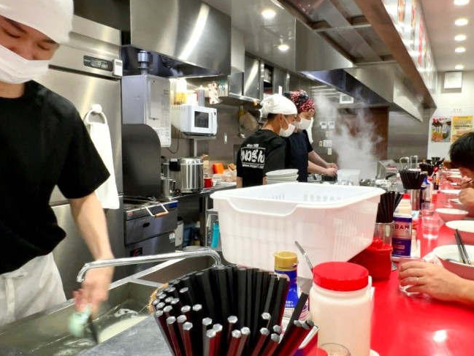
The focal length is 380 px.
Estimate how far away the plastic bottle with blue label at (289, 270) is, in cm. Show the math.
Edges: (288, 250), (303, 318)
True size: about 14.1 cm
Size in pixels = sqrt((303 - 288)^2 + (318 - 250)^2) = 70 px
Distance from the camera = focal length * true size / size in pixels = 380 * 14.1 / 70 = 76.5 cm
